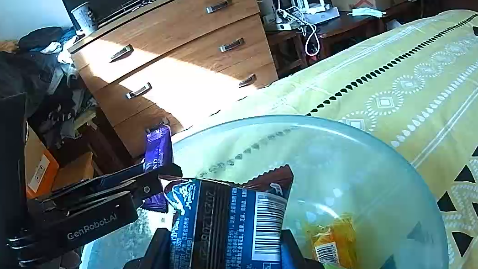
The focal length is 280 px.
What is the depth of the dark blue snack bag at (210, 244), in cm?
10.8
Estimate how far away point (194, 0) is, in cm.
93.7
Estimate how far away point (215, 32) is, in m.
1.041
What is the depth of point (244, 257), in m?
0.103
